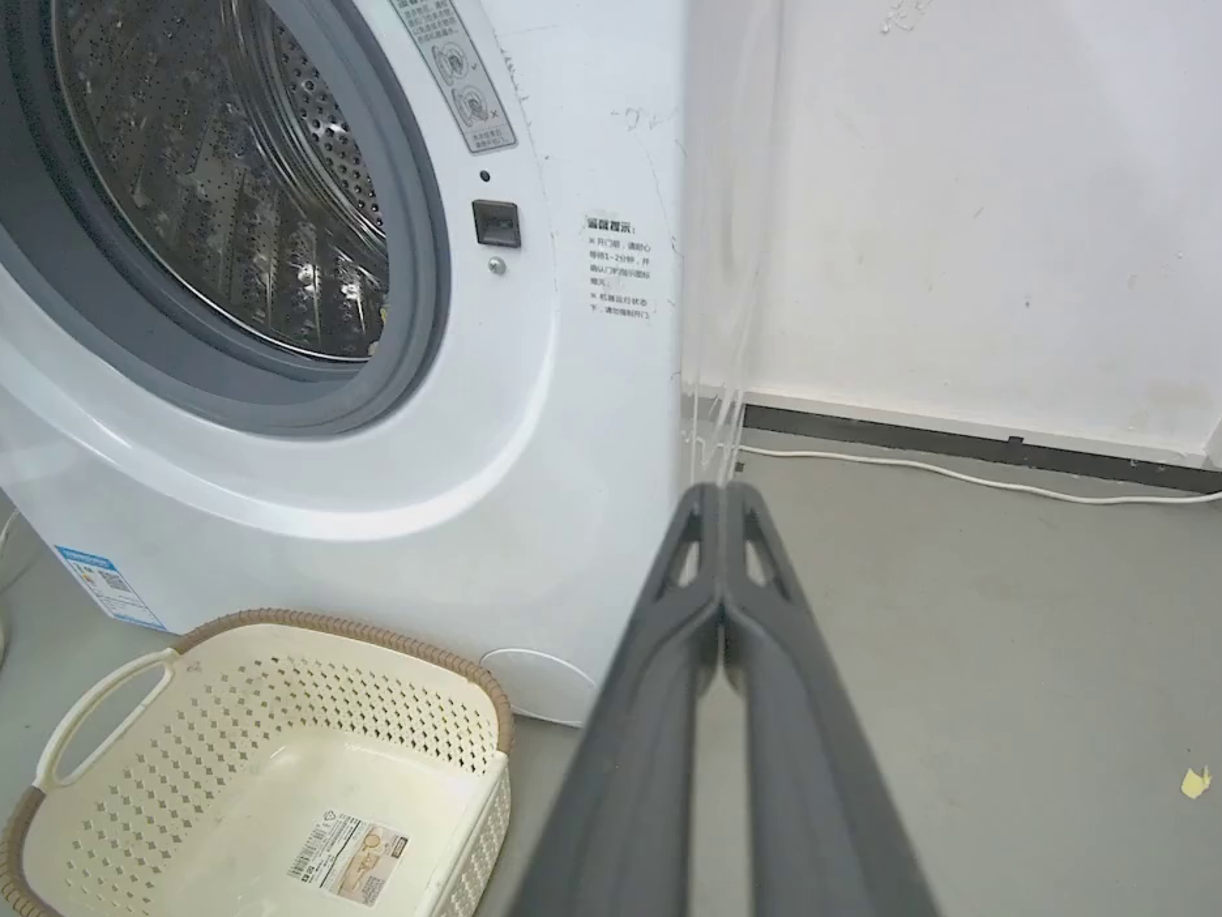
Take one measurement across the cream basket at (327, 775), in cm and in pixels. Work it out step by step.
Real size ≈ 32.7 cm
Endpoints: (35, 775), (509, 775)
Size in the image = 509 - 35 = 474 px
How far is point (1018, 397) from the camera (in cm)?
88.2
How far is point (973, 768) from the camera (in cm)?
60.4
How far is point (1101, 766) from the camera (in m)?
0.609
